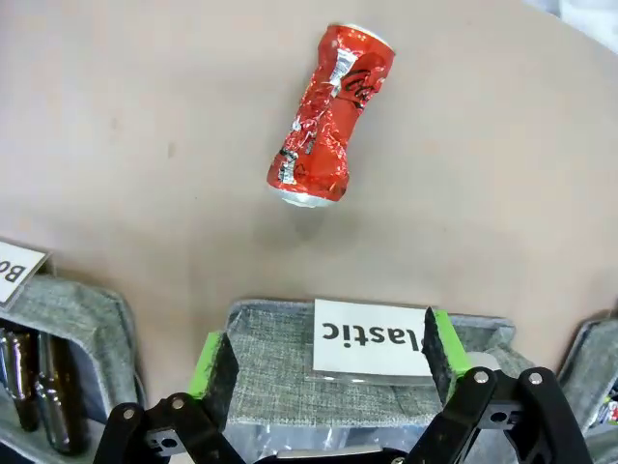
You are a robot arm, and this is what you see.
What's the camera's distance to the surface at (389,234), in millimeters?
281 millimeters.
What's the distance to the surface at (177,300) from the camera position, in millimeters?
292 millimeters.
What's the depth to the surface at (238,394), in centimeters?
19.8 centimeters.
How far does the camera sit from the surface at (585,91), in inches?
9.8 inches.
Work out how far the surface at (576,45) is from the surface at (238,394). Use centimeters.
42.4 centimeters.
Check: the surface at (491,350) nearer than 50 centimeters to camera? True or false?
True.
